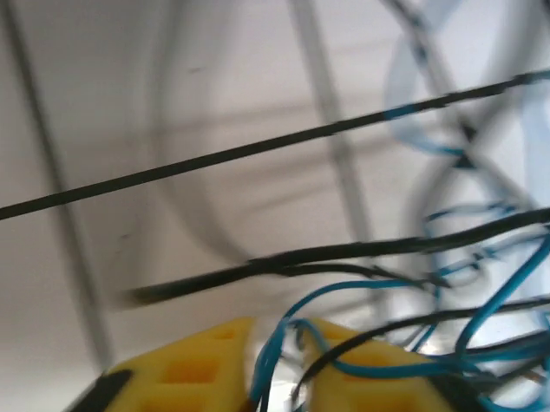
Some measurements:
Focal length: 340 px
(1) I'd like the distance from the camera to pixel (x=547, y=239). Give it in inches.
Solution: Approx. 5.3 inches.
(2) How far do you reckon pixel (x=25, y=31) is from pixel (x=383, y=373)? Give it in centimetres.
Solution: Approx. 14.7 centimetres.
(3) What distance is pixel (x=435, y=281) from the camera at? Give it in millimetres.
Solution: Approx. 129 millimetres.
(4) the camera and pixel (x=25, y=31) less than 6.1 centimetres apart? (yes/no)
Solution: No.
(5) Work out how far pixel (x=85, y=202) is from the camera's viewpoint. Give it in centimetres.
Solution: Approx. 11.7 centimetres.
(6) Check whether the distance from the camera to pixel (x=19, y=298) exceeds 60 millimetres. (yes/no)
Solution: Yes.
